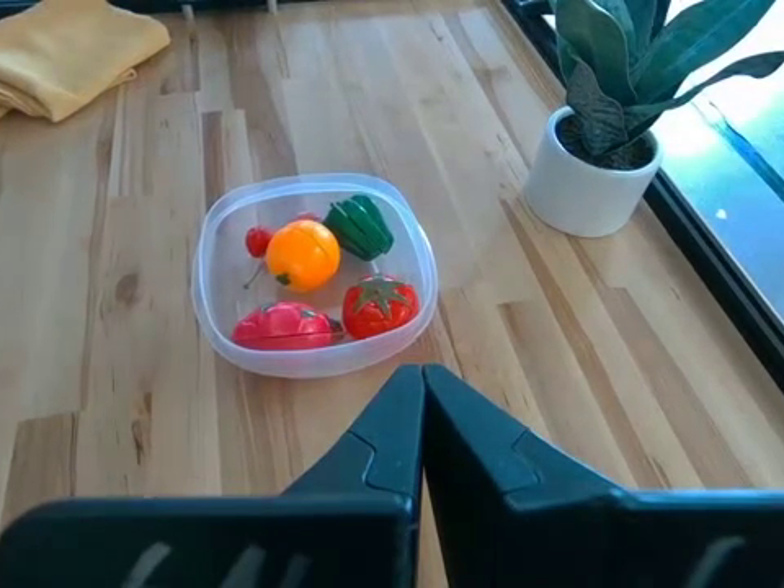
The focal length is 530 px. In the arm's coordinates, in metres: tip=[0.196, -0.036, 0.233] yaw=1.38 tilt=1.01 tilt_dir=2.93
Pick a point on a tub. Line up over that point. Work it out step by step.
Tub: pixel (232, 298)
Spot straight below the gripper: (375, 585)
Offset right in the picture ≈ -0.115 m
Offset up in the picture ≈ 0.206 m
Picture right, in the arm's axes = (cos(yaw), sin(yaw)) = (cos(1.38), sin(1.38)) = (0.190, 0.982)
Picture up, in the arm's axes = (-sin(yaw), cos(yaw)) = (-0.982, 0.190)
Move = offset right · picture right + offset up · picture up = -0.115 · (0.190, 0.982) + 0.206 · (-0.982, 0.190) = (-0.224, -0.074) m
New position = tip + move = (0.196, -0.036) + (-0.224, -0.074) = (-0.028, -0.110) m
Distance to move = √((-0.224)² + (-0.074)²) = 0.236 m
Lined up before the move (within 0.02 m)? 0.236 ≥ 0.02, so no
